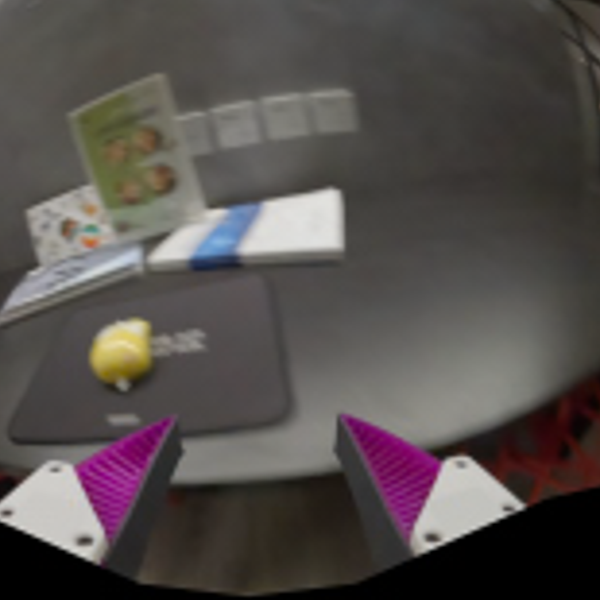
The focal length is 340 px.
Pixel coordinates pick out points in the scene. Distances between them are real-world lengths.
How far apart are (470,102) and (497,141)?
13.2 cm

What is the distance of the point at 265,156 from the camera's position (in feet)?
2.20

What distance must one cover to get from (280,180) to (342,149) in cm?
15.4

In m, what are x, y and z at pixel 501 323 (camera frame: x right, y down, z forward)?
(0.220, 0.026, 0.317)

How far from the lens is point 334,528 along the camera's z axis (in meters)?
1.02

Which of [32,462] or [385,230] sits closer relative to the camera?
[32,462]

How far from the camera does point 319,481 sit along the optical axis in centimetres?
21.7

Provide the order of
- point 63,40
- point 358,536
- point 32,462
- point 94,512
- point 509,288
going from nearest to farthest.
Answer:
point 94,512 < point 32,462 < point 509,288 < point 63,40 < point 358,536

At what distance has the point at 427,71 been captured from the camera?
0.61m

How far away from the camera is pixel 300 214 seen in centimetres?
57.0

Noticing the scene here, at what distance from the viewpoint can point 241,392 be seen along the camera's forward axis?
277 mm

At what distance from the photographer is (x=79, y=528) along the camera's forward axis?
57 mm

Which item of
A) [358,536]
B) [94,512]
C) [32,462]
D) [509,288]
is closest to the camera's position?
[94,512]

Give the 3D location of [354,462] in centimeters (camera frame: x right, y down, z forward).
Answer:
(2.3, 6.4, 12.2)

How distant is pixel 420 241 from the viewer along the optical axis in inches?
19.66

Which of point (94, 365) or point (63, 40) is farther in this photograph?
point (63, 40)

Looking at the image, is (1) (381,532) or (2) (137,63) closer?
(1) (381,532)

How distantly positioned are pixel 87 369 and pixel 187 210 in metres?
0.40

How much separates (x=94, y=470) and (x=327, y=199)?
587 millimetres

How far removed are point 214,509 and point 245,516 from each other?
13.1 centimetres

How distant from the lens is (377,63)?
591 mm

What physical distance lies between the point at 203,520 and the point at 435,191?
1338 mm

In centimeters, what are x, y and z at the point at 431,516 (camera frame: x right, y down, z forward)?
(3.8, 5.8, 7.2)
